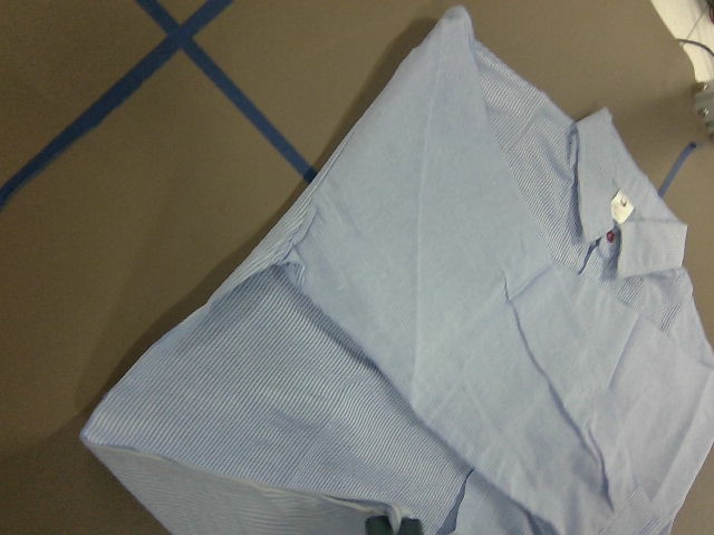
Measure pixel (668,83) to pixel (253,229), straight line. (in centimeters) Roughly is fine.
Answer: 48 centimeters.
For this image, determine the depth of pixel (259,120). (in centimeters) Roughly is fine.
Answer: 34 centimeters.
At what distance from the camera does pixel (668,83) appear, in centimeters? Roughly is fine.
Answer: 54 centimeters.
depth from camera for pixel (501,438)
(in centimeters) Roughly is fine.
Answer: 43 centimeters.
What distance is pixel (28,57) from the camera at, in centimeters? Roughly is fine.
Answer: 28 centimeters.
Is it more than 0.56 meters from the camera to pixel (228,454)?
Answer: No.
